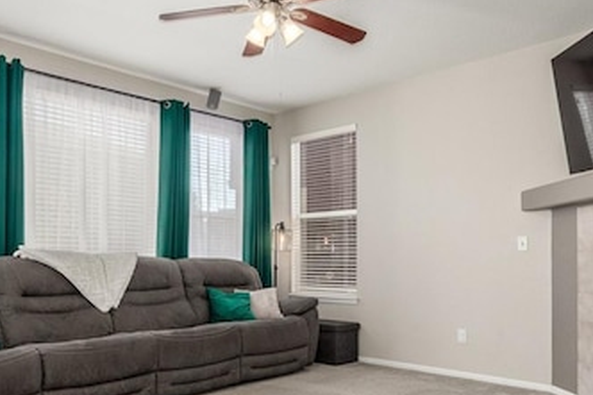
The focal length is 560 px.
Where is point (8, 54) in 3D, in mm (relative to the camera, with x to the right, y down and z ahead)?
(-2200, -1079, 4199)

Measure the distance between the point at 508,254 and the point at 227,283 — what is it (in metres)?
2.42

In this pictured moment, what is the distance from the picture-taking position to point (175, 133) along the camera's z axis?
529 cm

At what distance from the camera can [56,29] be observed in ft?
13.4

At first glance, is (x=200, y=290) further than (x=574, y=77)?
Yes

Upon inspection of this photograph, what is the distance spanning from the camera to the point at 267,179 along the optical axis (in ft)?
20.3

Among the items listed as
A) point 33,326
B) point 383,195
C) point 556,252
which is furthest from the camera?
point 383,195

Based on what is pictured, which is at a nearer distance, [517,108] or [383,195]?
[517,108]

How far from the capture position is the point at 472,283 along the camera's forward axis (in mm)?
4779

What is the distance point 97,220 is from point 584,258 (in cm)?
370

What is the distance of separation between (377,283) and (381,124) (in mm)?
1527

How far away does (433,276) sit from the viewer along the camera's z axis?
5.04 meters

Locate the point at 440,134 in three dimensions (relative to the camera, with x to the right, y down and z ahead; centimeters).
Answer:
(124, -53, 511)

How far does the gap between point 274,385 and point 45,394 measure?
5.93 ft

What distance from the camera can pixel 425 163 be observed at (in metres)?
5.18

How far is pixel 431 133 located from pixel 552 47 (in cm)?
113

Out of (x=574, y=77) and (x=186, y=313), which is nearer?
(x=574, y=77)

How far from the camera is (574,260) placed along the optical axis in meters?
4.13

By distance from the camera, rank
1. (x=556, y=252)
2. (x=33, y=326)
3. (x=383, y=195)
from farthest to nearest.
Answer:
(x=383, y=195) → (x=556, y=252) → (x=33, y=326)

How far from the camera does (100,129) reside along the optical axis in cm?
475

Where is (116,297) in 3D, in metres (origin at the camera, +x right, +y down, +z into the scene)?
(-1.40, 0.78, 4.20)

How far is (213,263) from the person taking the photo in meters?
5.17

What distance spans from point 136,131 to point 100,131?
0.37 m
